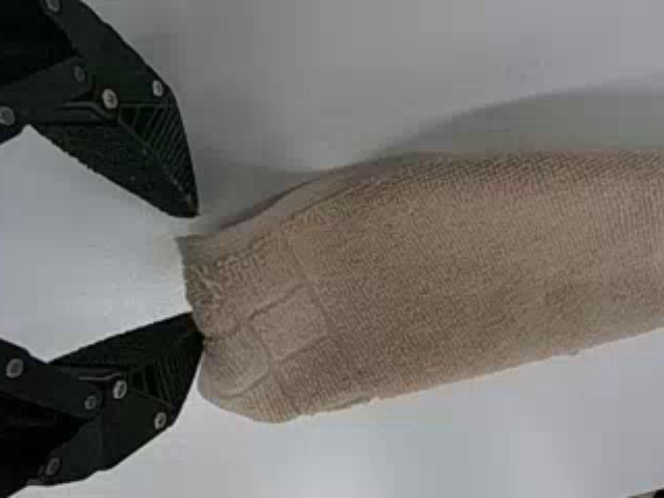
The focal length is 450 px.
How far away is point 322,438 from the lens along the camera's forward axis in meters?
0.302

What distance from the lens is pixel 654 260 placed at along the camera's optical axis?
0.660ft

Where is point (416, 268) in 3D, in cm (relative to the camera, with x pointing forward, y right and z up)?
(20.1, 3.8, -0.9)

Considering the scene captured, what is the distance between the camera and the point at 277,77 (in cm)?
16.7

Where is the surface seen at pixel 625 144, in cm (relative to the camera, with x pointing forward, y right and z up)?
(19.6, 13.6, 4.8)

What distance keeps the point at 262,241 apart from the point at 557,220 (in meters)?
0.132

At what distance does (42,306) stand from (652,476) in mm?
500

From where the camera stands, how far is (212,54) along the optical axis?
0.162 meters

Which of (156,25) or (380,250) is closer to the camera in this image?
(156,25)

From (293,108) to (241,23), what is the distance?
3.4 cm

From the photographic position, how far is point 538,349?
20.8 centimetres

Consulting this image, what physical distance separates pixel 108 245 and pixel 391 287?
0.124m

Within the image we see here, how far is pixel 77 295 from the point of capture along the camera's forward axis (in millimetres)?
215

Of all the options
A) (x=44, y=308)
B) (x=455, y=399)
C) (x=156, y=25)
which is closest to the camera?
(x=156, y=25)

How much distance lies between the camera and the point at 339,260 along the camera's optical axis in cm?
19.9

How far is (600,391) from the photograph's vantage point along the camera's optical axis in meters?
0.310

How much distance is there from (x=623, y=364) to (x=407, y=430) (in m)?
0.156

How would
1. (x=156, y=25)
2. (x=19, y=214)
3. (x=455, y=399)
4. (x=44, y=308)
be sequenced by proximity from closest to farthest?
(x=156, y=25) < (x=19, y=214) < (x=44, y=308) < (x=455, y=399)

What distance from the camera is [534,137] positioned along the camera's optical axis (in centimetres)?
19.1

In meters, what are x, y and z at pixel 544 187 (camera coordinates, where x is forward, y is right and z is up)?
(0.193, 0.094, 0.027)

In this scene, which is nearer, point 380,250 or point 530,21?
point 530,21

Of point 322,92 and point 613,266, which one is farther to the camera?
point 613,266

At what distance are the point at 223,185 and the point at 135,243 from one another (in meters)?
0.048
